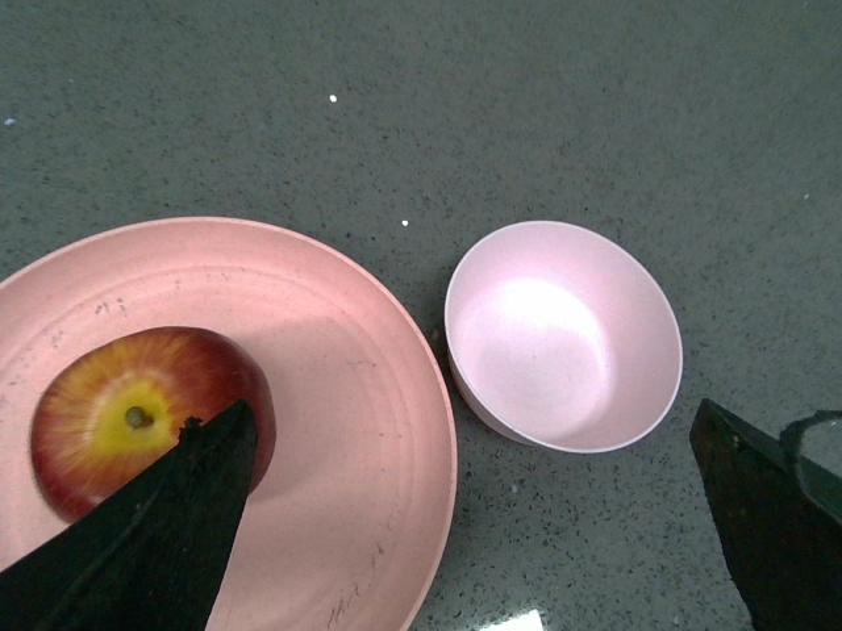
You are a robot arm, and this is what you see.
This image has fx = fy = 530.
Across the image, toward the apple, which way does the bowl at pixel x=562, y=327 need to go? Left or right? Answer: left
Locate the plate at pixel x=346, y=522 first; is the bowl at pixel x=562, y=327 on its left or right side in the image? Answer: right
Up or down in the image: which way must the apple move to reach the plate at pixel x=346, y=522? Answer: down
